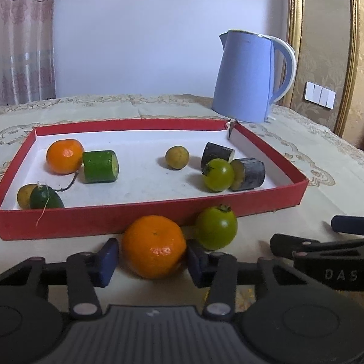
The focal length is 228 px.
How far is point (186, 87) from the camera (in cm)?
107.0
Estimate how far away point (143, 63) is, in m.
1.031
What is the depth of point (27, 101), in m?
1.042
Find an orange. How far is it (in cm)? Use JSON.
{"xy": [153, 250], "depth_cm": 12.9}
